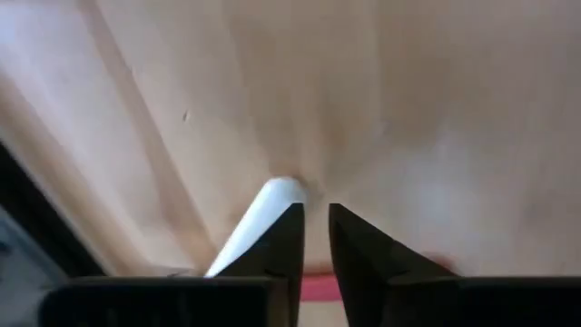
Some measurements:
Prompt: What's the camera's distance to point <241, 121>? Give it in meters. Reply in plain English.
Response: Its depth is about 0.102m.

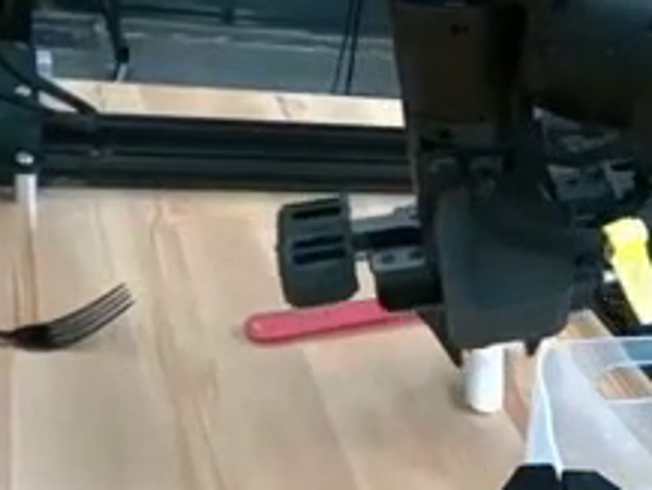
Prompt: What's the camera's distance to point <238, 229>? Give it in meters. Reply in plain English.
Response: Its depth is about 0.607m.

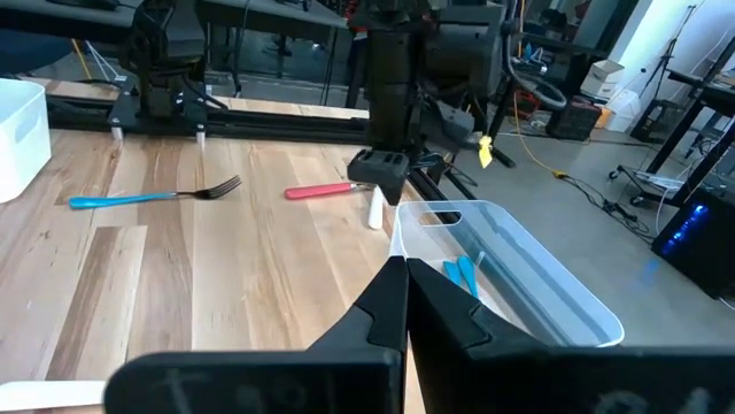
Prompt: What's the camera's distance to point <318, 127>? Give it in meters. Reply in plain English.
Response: Its depth is about 0.677m.

